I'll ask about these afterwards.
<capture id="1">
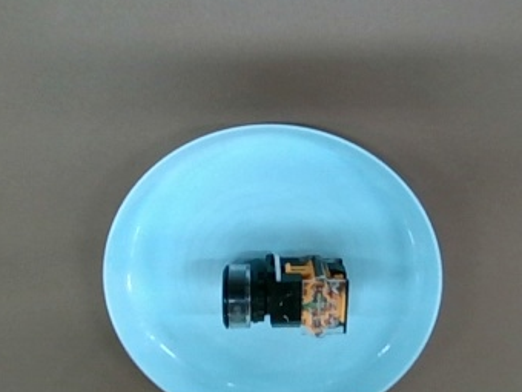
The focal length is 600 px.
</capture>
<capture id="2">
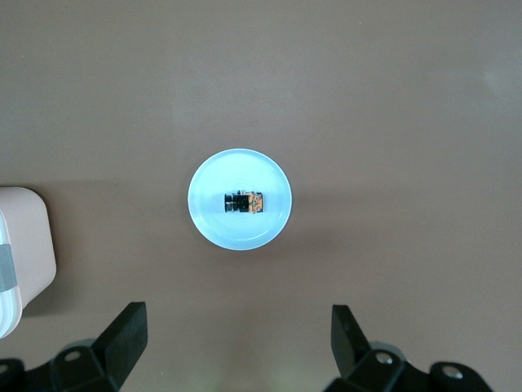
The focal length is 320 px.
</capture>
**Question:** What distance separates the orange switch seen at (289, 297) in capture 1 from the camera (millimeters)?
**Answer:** 310

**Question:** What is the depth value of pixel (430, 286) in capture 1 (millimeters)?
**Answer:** 322

